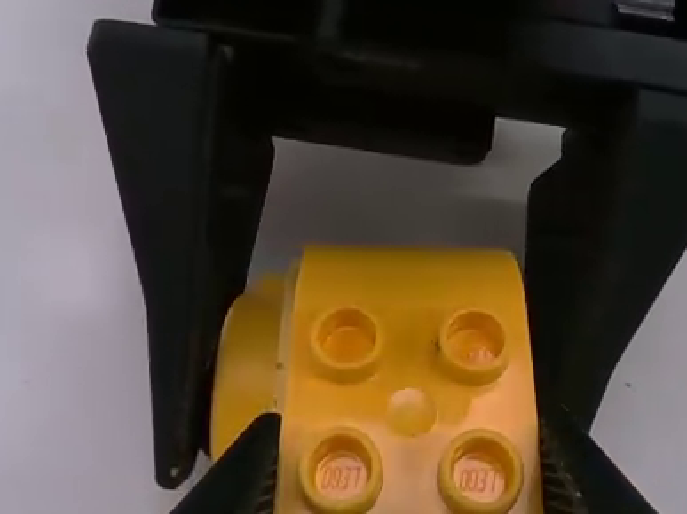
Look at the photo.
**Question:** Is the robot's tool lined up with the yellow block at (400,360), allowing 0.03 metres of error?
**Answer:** yes

